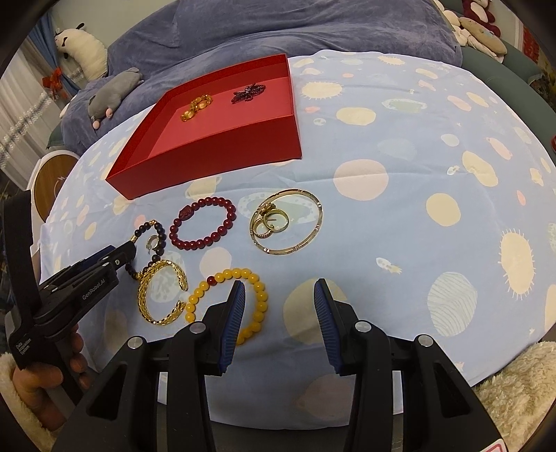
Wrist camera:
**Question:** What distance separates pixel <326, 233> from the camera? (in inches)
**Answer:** The distance between the lens and pixel <326, 233> is 6.3 inches.

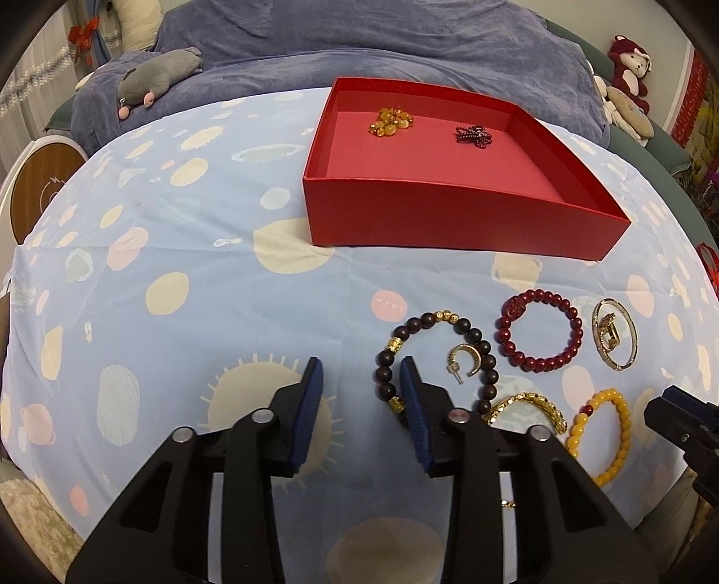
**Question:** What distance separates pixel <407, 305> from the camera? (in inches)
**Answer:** The distance between the lens and pixel <407, 305> is 5.8 inches.

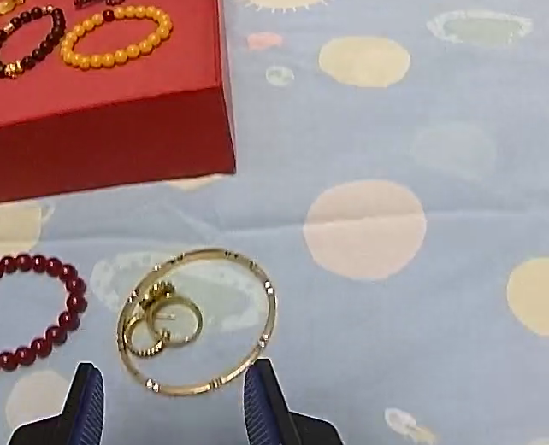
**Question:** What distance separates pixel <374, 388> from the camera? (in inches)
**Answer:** The distance between the lens and pixel <374, 388> is 6.9 inches.

